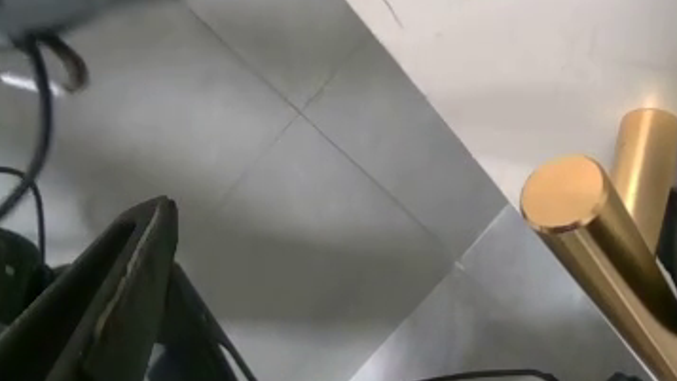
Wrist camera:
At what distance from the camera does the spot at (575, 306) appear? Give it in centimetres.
84.0 centimetres
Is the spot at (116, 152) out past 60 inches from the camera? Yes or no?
no
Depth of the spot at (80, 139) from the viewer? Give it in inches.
26.8 inches
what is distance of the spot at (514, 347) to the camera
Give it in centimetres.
87.4 centimetres
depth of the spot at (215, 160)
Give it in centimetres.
75.0 centimetres
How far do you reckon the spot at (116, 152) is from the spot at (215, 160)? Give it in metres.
0.110 metres
